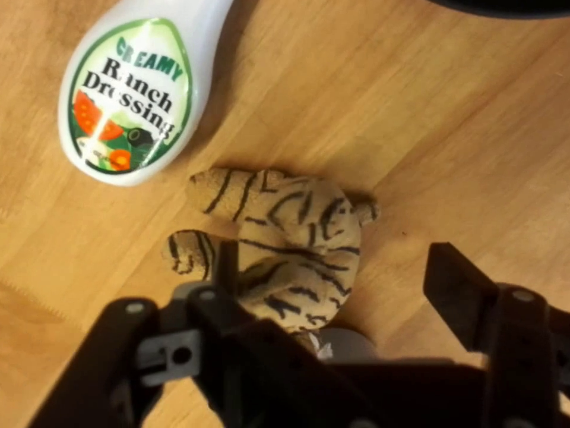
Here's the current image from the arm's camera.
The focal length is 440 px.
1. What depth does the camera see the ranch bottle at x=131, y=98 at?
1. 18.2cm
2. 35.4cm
1.
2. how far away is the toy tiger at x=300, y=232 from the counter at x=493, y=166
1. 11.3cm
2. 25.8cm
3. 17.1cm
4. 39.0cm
1.
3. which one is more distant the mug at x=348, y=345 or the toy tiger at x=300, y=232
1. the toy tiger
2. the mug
2.
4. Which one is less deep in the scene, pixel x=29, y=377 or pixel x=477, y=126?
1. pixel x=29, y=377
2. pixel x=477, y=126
2.
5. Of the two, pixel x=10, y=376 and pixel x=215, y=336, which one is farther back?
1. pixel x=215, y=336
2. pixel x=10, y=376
2.
